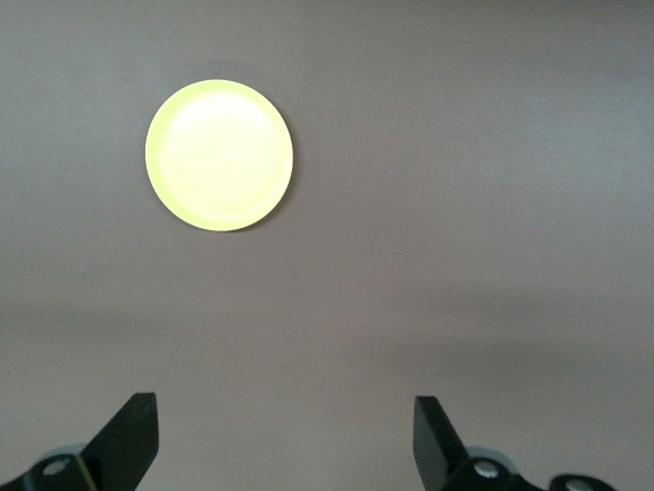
I'm curious how wide the plate at 220,156 is.
A) 0.182 meters
B) 0.276 meters
C) 0.120 meters
D) 0.079 meters
A) 0.182 meters
For this image, determine the depth of the plate at 220,156.
A) 1.134 meters
B) 0.551 meters
B) 0.551 meters
